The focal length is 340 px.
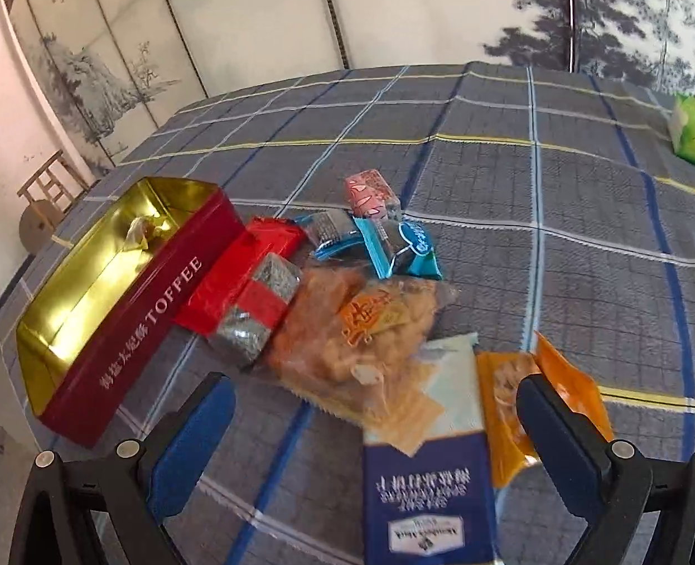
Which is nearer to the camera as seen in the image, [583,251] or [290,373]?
[290,373]

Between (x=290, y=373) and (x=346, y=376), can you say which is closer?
(x=346, y=376)

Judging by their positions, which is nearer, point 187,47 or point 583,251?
point 583,251

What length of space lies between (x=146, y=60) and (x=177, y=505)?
1.373 metres

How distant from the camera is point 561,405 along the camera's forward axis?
0.078 metres

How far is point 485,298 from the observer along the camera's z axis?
18.7 centimetres

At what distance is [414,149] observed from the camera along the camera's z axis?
306 mm

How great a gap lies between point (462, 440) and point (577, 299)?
0.359ft

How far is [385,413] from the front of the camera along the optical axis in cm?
14.6

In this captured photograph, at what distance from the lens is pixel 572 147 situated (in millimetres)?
256

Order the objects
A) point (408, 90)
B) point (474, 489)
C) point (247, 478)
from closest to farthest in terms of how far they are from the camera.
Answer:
point (474, 489)
point (247, 478)
point (408, 90)

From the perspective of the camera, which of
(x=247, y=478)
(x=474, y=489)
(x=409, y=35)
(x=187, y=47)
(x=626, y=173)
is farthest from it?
(x=187, y=47)

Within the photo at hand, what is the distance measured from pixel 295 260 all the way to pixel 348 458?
14.4 centimetres

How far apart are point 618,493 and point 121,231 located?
43.6 cm

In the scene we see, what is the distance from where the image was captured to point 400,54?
61.6 centimetres

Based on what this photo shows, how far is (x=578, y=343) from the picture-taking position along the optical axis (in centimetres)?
15.2

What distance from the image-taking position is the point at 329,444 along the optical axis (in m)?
0.157

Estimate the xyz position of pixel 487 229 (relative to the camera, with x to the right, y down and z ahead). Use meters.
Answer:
(0.095, -0.036, 0.219)

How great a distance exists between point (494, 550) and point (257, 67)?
1.002 metres

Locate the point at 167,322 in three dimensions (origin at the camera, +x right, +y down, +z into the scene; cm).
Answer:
(-13.4, 3.0, 22.8)

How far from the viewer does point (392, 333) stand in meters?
0.149

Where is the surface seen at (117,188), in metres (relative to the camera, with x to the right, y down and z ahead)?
(-0.413, -0.163, 0.495)

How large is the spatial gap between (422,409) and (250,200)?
0.843ft
